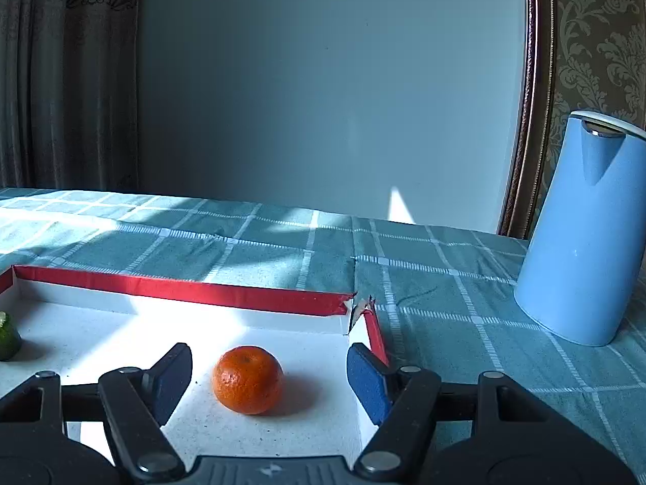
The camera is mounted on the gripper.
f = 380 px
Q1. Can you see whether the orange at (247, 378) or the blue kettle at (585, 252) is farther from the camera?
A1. the blue kettle

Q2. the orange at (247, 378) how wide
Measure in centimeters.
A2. 4.2cm

